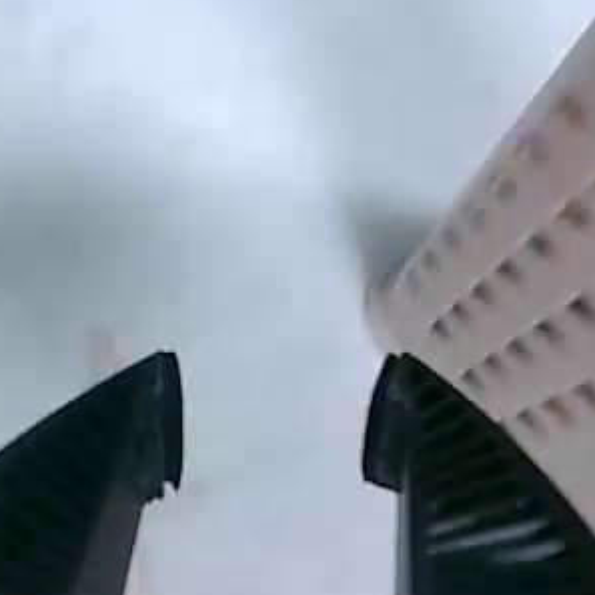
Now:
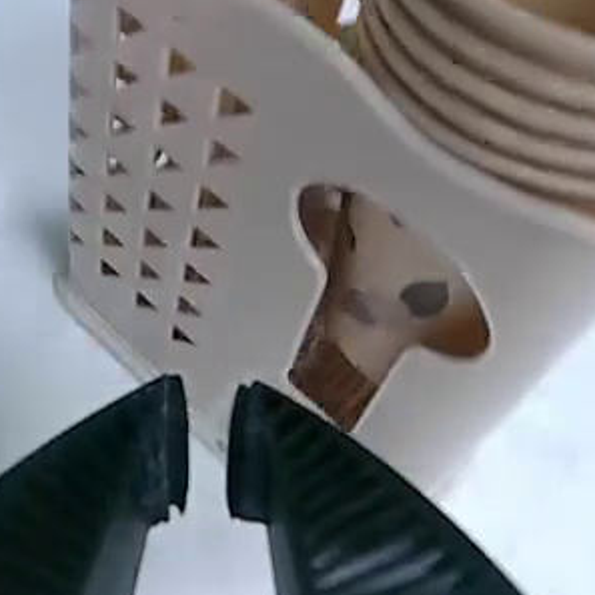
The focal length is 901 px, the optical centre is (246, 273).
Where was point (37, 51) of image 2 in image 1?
[408, 40]
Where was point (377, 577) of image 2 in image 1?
on the gripper
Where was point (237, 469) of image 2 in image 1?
on the gripper
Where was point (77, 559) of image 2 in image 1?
on the gripper
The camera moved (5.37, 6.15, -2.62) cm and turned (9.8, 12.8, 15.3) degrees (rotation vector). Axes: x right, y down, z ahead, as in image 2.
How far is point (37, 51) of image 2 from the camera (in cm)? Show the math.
In image 1: (408, 40)
Lens distortion: small
Without the rotation = (408, 40) rotated by (-9.8, -12.8, -15.3) degrees = (161, 192)
Parallax in y = 192 - 51 = 141 px
Pixels from centre = 192 - 273 = -81 px
Depth = (focal length · move down - pixels from centre · move ahead) / parallax = (901 · 6.15 - (-81) · (-2.62)) / 141 = (5541.15 - 212.22) / 141 = 5328.93 / 141 = 37.8 cm
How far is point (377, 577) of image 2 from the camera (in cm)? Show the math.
In image 1: it moves with the camera, so can't triangulate
Depth by eye ≈ 9.3 cm
